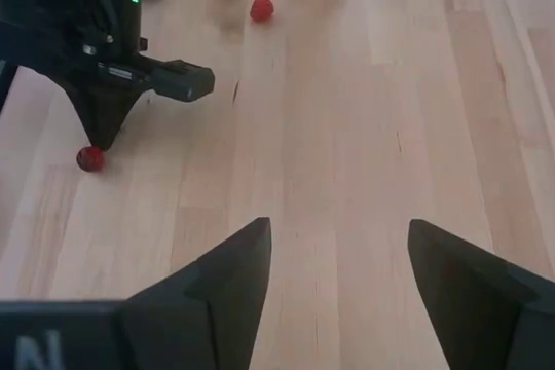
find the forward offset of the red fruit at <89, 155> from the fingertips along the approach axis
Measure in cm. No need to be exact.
20 cm.
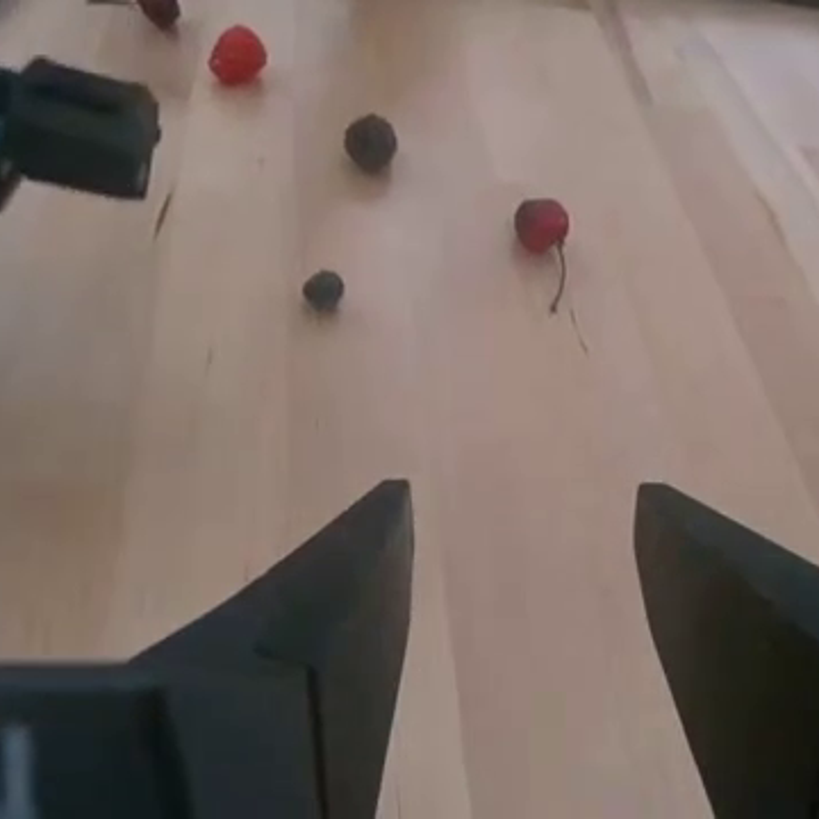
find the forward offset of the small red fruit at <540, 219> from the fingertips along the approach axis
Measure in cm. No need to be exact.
23 cm.
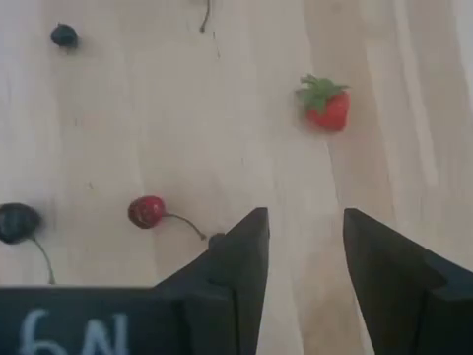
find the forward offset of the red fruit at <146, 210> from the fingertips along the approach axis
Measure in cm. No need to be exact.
9 cm.
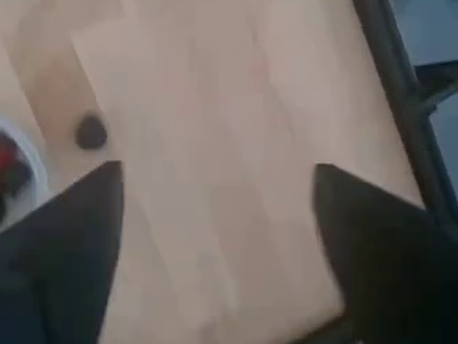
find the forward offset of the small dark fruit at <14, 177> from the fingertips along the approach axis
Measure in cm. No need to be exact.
18 cm.
